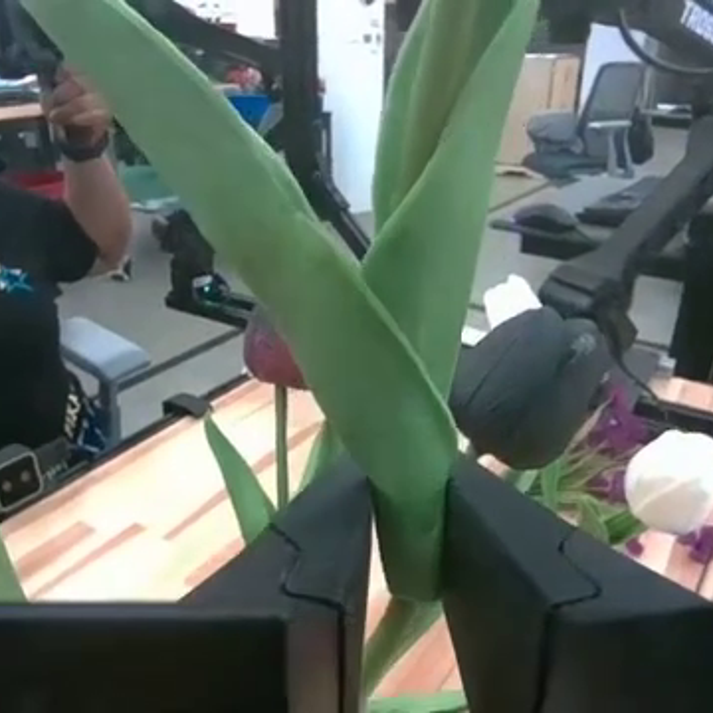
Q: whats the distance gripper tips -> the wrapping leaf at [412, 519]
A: About 1.6 cm.
